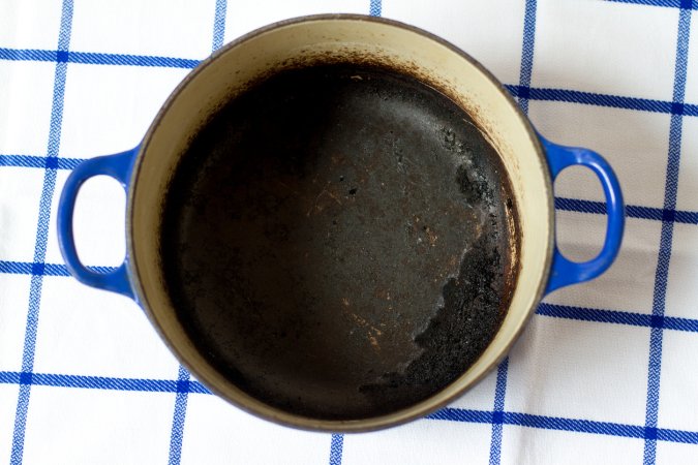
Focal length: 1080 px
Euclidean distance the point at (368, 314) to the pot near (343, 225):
5.9 cm
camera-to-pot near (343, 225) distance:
69.1 cm
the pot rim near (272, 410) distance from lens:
60.3 cm
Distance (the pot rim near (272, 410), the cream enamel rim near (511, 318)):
15.1 cm
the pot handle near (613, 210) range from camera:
60.1 cm
